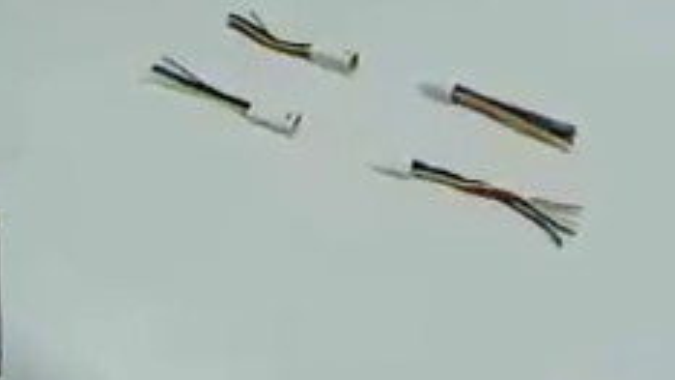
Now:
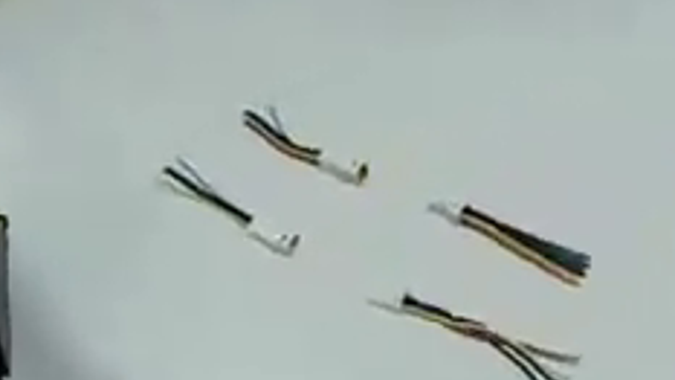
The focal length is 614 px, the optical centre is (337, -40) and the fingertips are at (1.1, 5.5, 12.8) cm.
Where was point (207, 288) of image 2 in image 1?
[208, 167]
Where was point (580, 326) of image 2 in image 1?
[577, 185]
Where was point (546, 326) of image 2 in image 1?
[545, 183]
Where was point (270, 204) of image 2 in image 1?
[265, 92]
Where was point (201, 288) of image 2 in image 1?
[202, 167]
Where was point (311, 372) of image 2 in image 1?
[328, 236]
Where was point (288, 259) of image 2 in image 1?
[290, 138]
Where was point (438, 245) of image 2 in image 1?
[433, 118]
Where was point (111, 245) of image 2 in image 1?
[105, 137]
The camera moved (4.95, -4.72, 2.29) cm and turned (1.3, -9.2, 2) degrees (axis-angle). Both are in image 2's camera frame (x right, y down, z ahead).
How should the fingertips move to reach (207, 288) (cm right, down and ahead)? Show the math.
In image 1: (208, 167)
Lens distortion: too large to triangulate
Depth by eye ~ 25.2 cm
Right of the camera ~ -6.1 cm
Down from the camera ~ 15.2 cm
From the fingertips = (right, down, depth) - fingertips = (-6.1, 15.2, 25.2) - (1.1, 5.5, 12.8) = (-7.2, 9.7, 12.4) cm
Between the fingers? no
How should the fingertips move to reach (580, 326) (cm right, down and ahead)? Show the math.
In image 1: (577, 185)
Lens distortion: too large to triangulate
Depth by eye ~ 20.3 cm
Right of the camera ~ 9.9 cm
Down from the camera ~ 14.8 cm
From the fingertips = (right, down, depth) - fingertips = (9.9, 14.8, 20.3) - (1.1, 5.5, 12.8) = (8.8, 9.3, 7.5) cm
Between the fingers? no
